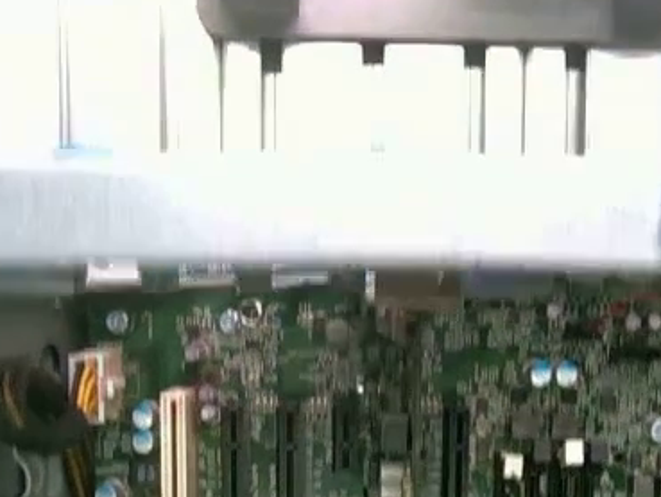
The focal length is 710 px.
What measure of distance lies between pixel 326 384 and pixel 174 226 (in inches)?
6.24

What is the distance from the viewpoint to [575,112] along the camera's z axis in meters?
0.28

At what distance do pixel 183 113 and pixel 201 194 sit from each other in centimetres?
18.4

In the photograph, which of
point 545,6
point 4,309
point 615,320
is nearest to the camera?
point 4,309

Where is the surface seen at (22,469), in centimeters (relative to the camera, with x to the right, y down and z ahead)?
(-9.7, 6.9, 22.0)

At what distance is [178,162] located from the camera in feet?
0.37

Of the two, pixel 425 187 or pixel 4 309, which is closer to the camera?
pixel 425 187

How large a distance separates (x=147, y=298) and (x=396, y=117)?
4.67 inches

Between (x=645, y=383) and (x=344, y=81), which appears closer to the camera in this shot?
(x=645, y=383)

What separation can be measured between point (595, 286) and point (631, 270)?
0.15 metres

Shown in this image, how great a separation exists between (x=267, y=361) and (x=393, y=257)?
0.523 ft

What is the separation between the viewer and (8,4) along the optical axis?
29.1 cm

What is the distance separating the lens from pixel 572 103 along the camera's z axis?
281mm

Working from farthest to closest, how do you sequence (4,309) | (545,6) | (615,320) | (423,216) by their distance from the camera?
(545,6)
(615,320)
(4,309)
(423,216)

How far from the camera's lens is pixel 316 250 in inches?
4.39

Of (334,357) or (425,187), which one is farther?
(334,357)

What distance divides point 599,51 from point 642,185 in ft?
0.63

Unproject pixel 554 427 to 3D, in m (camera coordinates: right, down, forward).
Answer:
(0.083, 0.066, 0.252)

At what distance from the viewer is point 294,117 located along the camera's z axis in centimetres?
28.6

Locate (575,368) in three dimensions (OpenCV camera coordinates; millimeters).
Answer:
(90, 44, 252)

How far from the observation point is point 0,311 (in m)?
0.22

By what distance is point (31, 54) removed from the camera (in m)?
0.29

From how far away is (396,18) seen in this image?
0.923 feet
